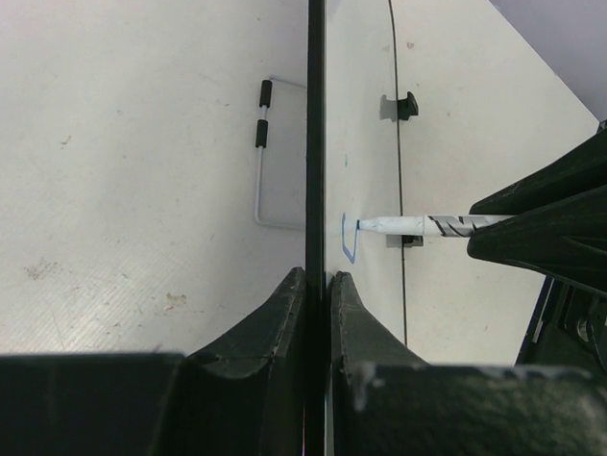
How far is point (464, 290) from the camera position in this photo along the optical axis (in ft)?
1.496

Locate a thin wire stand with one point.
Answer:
(258, 178)

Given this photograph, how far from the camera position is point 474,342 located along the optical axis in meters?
0.447

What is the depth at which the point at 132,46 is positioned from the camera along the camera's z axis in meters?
0.378

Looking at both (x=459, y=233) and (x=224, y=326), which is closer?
(x=459, y=233)

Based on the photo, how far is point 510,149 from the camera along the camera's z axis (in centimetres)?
53.1

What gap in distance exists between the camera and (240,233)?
1.242 ft

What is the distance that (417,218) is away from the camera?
18.1 centimetres

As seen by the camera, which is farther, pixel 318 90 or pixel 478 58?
pixel 478 58

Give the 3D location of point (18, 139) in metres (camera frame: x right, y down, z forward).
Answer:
(-0.216, -0.068, 0.332)

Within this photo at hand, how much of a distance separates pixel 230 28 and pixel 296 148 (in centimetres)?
13.5

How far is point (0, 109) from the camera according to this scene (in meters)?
0.332

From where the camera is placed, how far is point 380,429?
0.030m

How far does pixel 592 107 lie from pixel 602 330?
0.376 metres

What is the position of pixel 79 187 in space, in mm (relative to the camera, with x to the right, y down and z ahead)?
(-175, -32, 340)

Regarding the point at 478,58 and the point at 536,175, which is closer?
the point at 536,175

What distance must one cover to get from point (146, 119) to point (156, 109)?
13 millimetres

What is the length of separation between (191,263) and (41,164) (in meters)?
0.135
